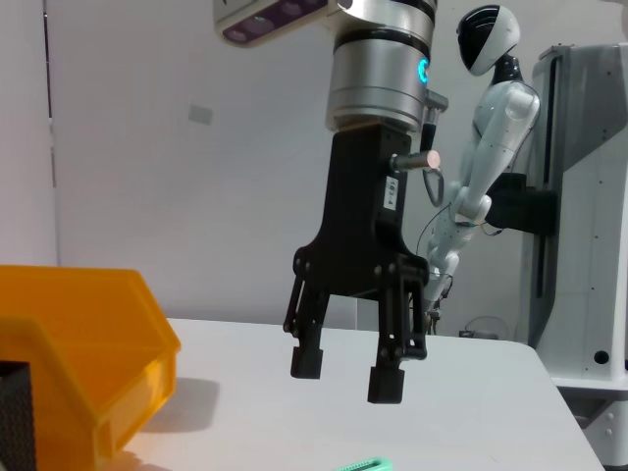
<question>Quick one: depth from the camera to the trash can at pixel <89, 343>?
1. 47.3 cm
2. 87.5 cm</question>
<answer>1</answer>
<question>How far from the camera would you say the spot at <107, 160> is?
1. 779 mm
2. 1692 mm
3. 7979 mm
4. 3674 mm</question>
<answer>1</answer>
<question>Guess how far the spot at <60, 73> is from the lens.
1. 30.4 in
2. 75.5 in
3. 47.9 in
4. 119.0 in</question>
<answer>1</answer>
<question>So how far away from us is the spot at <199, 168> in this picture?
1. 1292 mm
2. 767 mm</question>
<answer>2</answer>
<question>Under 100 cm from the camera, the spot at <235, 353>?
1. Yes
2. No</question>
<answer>1</answer>
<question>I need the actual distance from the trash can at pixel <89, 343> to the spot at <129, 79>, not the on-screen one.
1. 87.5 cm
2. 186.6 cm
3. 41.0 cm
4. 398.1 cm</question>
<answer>3</answer>
